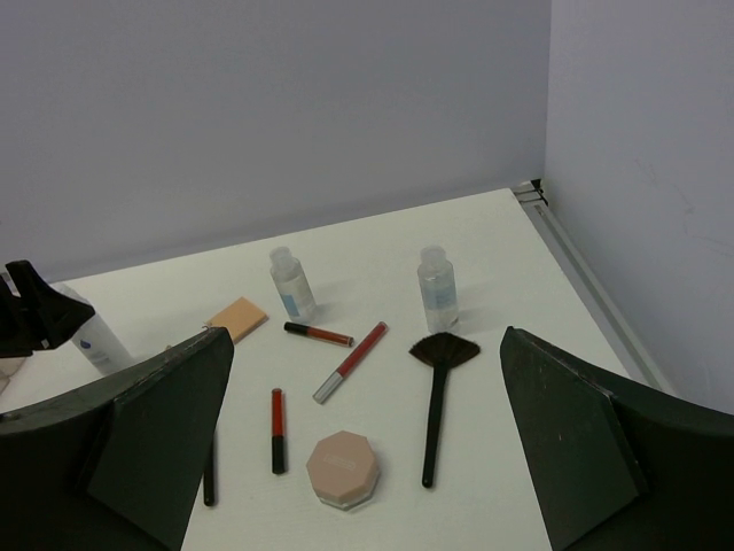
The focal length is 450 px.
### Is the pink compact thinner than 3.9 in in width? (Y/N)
Y

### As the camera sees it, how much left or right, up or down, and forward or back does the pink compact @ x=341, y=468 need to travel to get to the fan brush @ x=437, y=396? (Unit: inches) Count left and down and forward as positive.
(-3.9, -2.0, +2.3)

